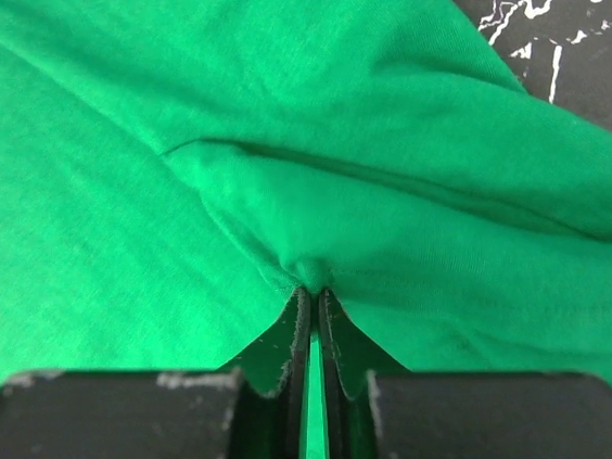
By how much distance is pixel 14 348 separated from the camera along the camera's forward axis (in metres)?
0.18

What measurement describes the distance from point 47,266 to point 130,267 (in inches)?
1.36

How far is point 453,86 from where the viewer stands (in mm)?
129

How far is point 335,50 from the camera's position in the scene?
0.429 ft

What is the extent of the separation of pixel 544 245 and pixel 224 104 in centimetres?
11.6

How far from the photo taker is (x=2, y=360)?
0.19 meters

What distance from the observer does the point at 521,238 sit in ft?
0.46

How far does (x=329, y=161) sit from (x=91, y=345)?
0.13 metres

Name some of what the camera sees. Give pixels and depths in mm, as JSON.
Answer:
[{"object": "green cloth", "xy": [293, 140], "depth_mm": 143}]

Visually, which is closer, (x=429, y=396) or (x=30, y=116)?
(x=429, y=396)

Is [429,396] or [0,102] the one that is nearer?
[429,396]

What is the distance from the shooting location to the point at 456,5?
128 mm

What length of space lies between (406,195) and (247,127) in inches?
2.27

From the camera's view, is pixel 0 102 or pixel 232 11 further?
pixel 0 102

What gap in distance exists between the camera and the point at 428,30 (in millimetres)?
126

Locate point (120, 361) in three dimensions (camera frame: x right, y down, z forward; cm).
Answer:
(-7.8, 5.6, 18.0)

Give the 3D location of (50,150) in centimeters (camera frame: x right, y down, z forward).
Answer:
(-9.1, -2.8, 15.5)

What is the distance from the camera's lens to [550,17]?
0.416 feet
